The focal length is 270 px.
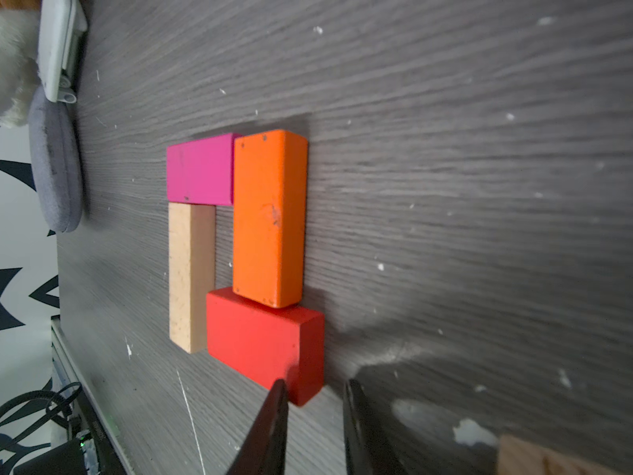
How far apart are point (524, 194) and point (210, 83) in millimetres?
148

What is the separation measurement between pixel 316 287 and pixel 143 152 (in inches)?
7.09

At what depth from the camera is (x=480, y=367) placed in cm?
7.0

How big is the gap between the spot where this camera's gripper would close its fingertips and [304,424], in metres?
0.028

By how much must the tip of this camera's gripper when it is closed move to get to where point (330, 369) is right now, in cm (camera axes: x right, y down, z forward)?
(0.3, -0.4, 0.6)

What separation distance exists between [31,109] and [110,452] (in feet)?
1.211

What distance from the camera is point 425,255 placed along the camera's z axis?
0.078m

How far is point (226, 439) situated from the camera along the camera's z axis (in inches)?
5.91

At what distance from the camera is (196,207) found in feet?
0.448

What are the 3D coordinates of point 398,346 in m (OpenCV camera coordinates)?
(0.026, 0.032, 0.084)

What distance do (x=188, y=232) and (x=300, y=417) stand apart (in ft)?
0.319

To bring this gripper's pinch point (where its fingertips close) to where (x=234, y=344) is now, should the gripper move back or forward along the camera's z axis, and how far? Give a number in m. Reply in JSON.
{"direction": "forward", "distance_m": 0.021}

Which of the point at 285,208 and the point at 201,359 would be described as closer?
the point at 285,208

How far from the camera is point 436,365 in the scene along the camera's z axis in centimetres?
7.7

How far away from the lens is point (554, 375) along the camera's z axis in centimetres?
6.1

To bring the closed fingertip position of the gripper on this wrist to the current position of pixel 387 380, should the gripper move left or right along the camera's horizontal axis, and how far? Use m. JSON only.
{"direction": "right", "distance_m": 0.021}

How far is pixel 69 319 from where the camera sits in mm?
407

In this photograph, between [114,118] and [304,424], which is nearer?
[304,424]

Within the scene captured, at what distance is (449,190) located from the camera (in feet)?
0.239

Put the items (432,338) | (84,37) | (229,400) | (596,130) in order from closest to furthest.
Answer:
(596,130), (432,338), (229,400), (84,37)

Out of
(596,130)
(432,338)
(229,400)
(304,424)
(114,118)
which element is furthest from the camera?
(114,118)

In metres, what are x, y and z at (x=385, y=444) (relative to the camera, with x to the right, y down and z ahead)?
(0.018, 0.050, 0.068)

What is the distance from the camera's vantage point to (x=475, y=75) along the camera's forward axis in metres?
0.068

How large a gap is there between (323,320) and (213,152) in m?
0.082

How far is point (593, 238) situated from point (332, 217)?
6.8 centimetres

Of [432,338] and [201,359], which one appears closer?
[432,338]

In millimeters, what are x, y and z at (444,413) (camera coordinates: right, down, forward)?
(37, 48, 76)
